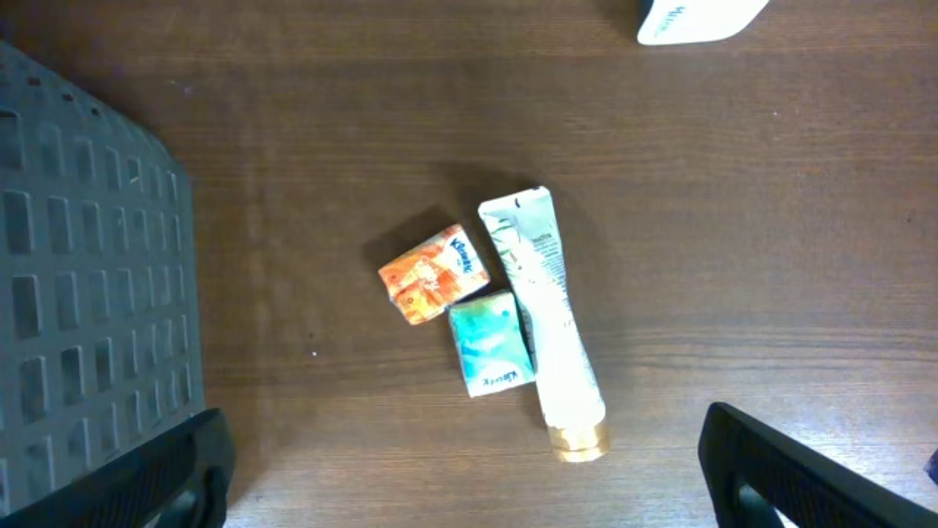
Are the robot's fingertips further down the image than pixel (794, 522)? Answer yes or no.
No

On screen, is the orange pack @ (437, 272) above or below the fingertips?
Above

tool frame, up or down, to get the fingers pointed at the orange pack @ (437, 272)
Down

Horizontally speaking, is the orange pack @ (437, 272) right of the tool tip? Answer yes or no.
No

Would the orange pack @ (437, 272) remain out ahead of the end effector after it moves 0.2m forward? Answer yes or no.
Yes

